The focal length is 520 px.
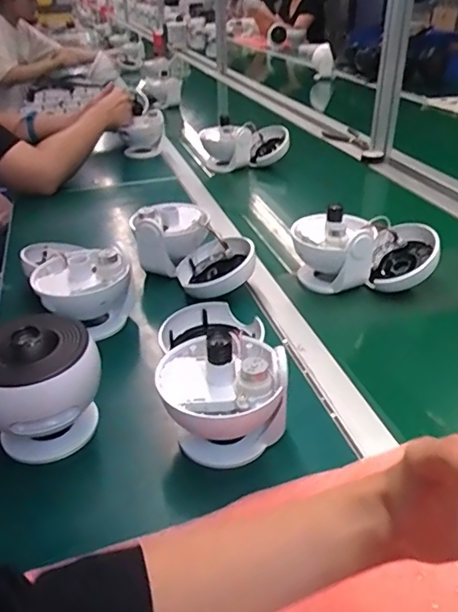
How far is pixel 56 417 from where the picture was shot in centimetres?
46.4

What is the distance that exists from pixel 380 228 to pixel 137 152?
0.744m

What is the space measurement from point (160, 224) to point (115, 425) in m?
0.326

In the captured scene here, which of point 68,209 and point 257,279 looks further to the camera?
point 68,209

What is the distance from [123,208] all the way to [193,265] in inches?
16.38

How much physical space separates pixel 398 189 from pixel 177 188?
0.524 m

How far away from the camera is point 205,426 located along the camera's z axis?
453 millimetres

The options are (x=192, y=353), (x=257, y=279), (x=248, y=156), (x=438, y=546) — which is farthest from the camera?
(x=248, y=156)

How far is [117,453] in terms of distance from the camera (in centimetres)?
51.6

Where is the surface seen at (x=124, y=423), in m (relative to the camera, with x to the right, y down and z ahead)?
(-0.107, 0.119, 0.539)

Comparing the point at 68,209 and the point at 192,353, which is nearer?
the point at 192,353

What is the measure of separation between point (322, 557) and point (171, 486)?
0.250m

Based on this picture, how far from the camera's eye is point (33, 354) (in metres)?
0.462

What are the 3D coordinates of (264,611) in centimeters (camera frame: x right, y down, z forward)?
(2.0, 16.9, 29.4)

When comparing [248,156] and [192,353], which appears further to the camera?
[248,156]

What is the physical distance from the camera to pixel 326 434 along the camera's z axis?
0.533m

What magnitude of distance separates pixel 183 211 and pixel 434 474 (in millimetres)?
619

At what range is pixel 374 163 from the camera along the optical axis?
1.227m

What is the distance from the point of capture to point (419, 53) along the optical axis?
196.2cm

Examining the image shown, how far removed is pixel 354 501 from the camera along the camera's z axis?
28.8 cm

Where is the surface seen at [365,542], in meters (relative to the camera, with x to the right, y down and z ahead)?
(0.074, 0.129, 0.287)

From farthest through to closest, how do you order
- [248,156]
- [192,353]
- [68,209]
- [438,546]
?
[248,156] > [68,209] > [192,353] > [438,546]

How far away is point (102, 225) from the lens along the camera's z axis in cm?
111.7
